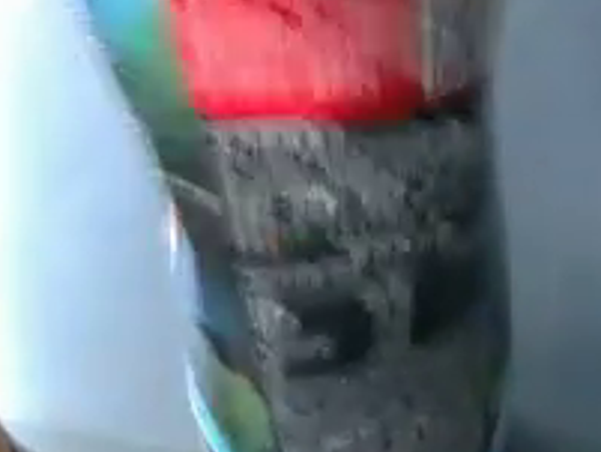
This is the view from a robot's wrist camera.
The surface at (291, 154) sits 0.10 m from the camera.
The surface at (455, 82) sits 0.10 m from the camera.
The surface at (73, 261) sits 0.29 m from the camera.
